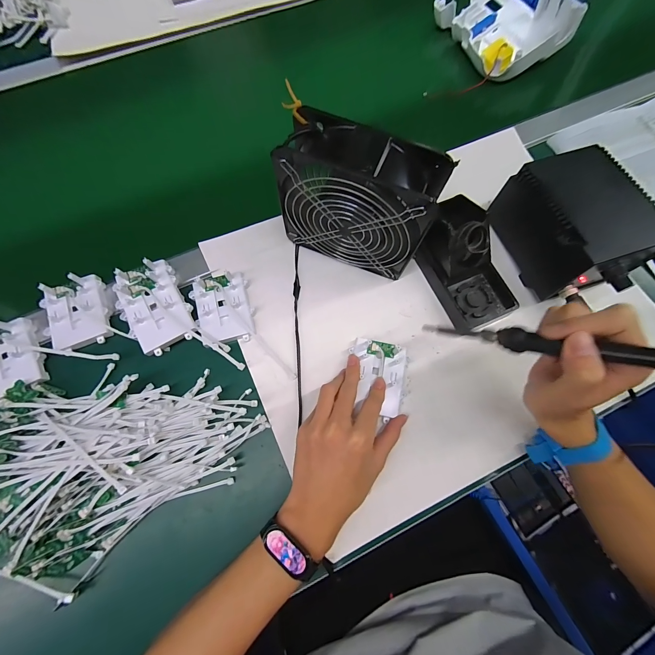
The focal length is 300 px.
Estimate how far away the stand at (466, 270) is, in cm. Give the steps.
Opposite edges: (440, 202), (484, 326)
True size ≈ 15.3 cm
Apparent size = sqrt((484 - 440)^2 + (326 - 202)^2) = 132 px
Depth = focal length * true size / apparent size = 300 * 15.3 / 132 = 34.8 cm
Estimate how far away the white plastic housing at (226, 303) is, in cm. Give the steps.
Opposite edges: (214, 272), (228, 341)
True size ≈ 8.3 cm
Apparent size = sqrt((228 - 214)^2 + (341 - 272)^2) = 70 px
Depth = focal length * true size / apparent size = 300 * 8.3 / 70 = 35.6 cm
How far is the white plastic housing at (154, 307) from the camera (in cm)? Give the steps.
Opposite edges: (117, 269), (159, 356)
True size ≈ 10.9 cm
Apparent size = sqrt((159 - 117)^2 + (356 - 269)^2) = 97 px
Depth = focal length * true size / apparent size = 300 * 10.9 / 97 = 33.7 cm
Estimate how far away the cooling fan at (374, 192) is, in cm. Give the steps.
Opposite edges: (271, 159), (433, 219)
True size ≈ 18.4 cm
Apparent size = sqrt((433 - 271)^2 + (219 - 159)^2) = 173 px
Depth = focal length * true size / apparent size = 300 * 18.4 / 173 = 31.9 cm
